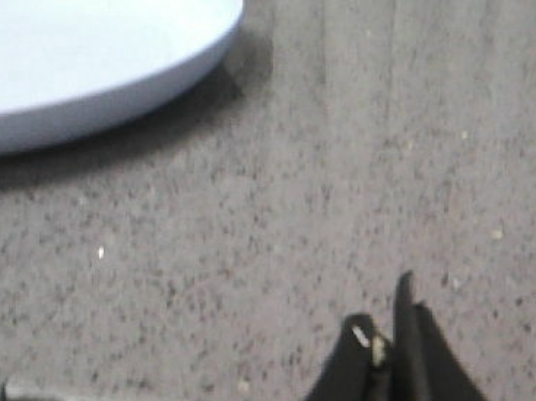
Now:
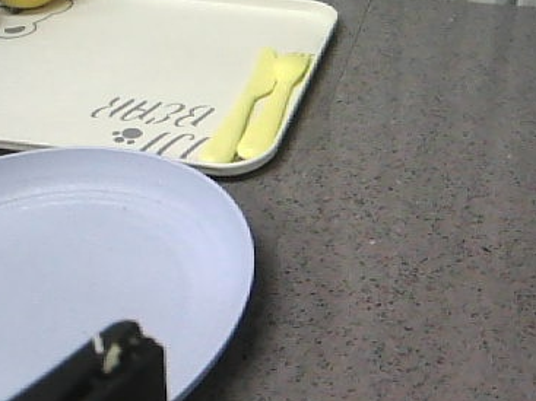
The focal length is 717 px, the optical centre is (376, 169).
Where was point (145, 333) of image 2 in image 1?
on the gripper
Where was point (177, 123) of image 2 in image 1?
out of view
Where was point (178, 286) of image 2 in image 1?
[163, 48]
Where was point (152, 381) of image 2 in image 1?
on the gripper
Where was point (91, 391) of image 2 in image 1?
on the gripper
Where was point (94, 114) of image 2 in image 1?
out of view
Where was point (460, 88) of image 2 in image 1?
out of view
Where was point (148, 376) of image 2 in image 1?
on the gripper
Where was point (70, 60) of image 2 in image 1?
out of view
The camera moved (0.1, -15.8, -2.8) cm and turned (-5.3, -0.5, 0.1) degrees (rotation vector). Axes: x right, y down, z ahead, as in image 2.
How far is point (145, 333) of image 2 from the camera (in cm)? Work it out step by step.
Same point in image 1: it moves with the camera, so can't triangulate
Depth ≈ 11.0 cm
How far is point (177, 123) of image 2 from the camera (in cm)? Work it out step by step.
Same point in image 1: out of view, so can't triangulate
Depth ≈ 51.7 cm
